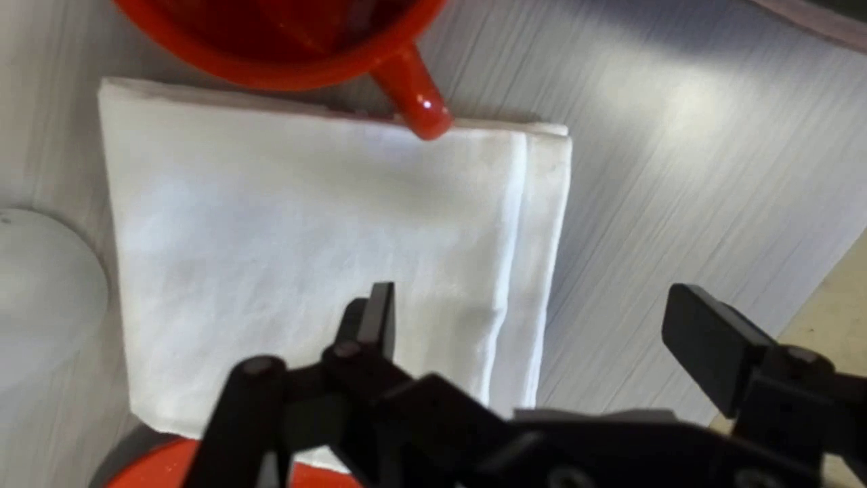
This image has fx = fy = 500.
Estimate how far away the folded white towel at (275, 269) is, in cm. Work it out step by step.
True size ≈ 16.7 cm
Endpoints: (116, 253), (548, 299)
Size in the image = √((548 − 116)² + (299 − 253)²) = 434 px
Depth = focal length × true size / size in the image = 500 × 16.7 / 434 = 19.2 cm
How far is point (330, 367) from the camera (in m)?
0.110
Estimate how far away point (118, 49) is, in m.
0.193
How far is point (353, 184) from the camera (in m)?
0.180
